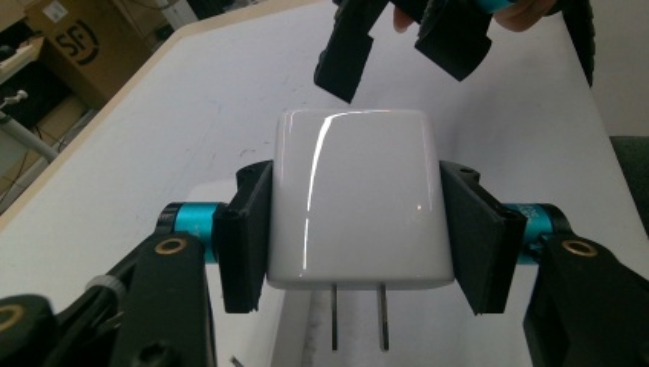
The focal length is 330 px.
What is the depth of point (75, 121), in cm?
221.3
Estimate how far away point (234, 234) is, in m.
0.07
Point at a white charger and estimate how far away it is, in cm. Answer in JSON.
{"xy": [358, 236], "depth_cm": 7.7}
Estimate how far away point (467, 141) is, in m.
0.21
